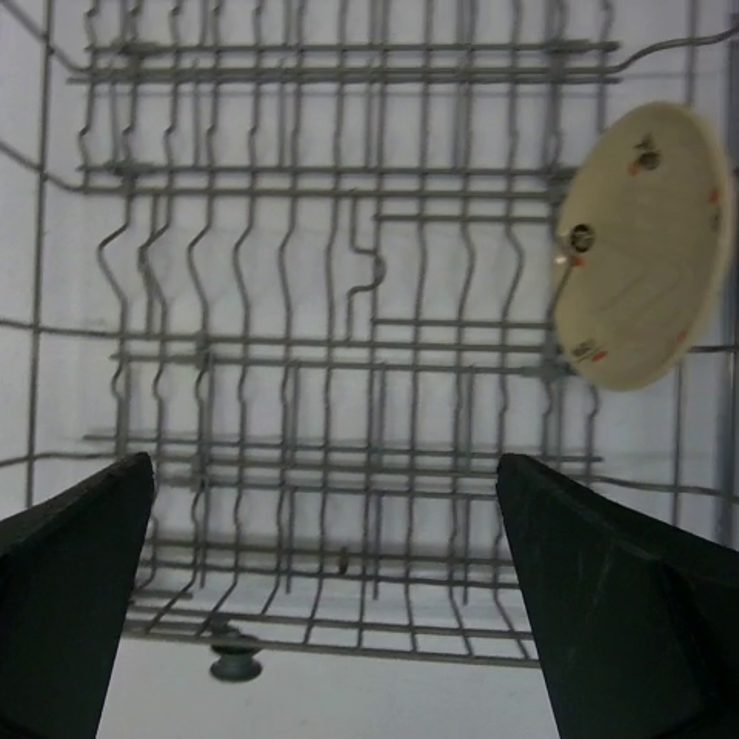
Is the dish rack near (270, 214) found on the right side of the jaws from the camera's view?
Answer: no
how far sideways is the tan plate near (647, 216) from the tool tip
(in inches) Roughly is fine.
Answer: right 7 in
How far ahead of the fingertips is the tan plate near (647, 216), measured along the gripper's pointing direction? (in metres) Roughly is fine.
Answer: 0.20 m
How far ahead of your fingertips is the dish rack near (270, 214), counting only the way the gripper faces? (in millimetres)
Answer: 275 mm
